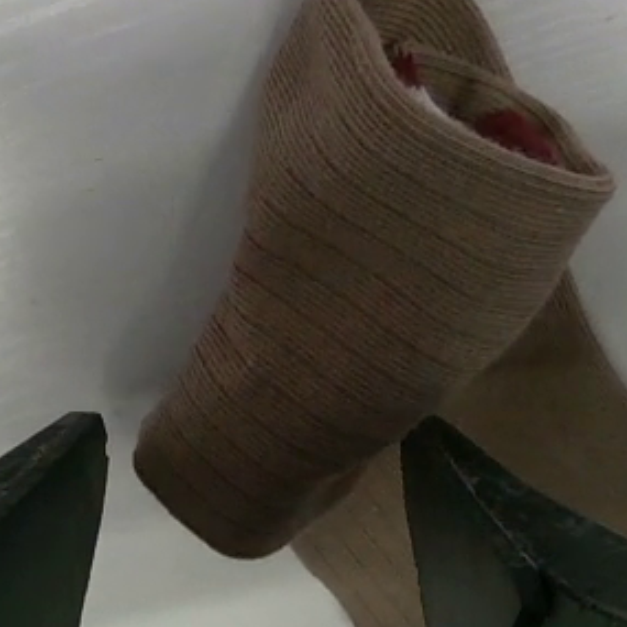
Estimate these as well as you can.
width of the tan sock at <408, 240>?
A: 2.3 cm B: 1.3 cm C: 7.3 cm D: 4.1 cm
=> D
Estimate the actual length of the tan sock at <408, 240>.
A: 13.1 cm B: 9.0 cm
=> B
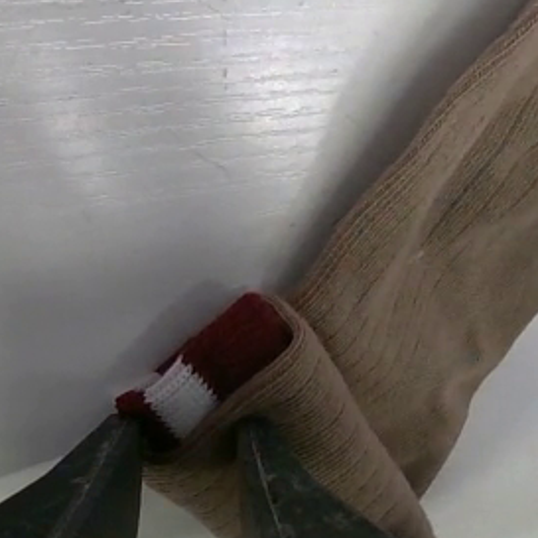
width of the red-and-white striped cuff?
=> 1.3 cm
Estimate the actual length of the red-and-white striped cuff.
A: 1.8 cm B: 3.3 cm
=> B
